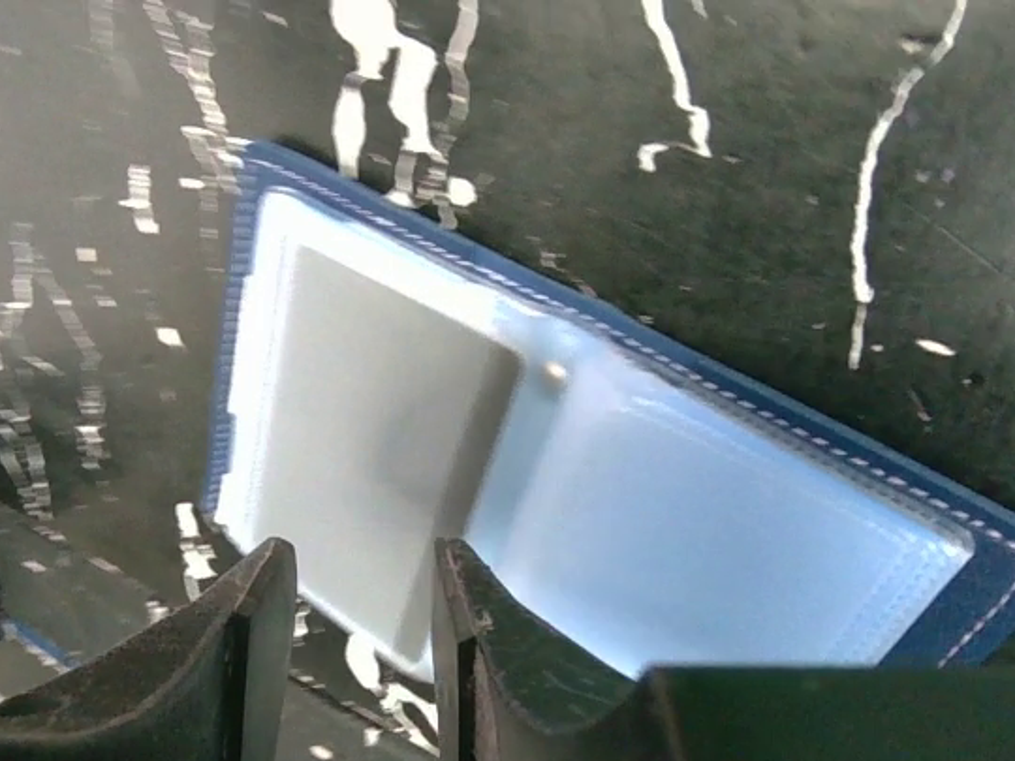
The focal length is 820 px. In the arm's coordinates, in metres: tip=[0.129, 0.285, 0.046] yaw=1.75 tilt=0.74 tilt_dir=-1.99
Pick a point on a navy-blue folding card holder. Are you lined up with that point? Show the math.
Navy-blue folding card holder: pixel (450, 403)
Spot straight below the gripper: (432, 500)
Offset right in the image ~ 0.003 m
Offset up in the image ~ 0.023 m
Image right, in the arm's axes = (cos(yaw), sin(yaw)) = (cos(1.75), sin(1.75)) = (-0.178, 0.984)
Image up, in the arm's axes = (-sin(yaw), cos(yaw)) = (-0.984, -0.178)
Move = offset right * image right + offset up * image up = 0.003 * (-0.178, 0.984) + 0.023 * (-0.984, -0.178) = (-0.023, -0.001) m
New position = tip + move = (0.129, 0.285) + (-0.023, -0.001) = (0.106, 0.284) m
Length of the move = sqrt((-0.023)**2 + (-0.001)**2) = 0.023 m
Lined up (within 0.02 m)? 0.023 >= 0.02, so no
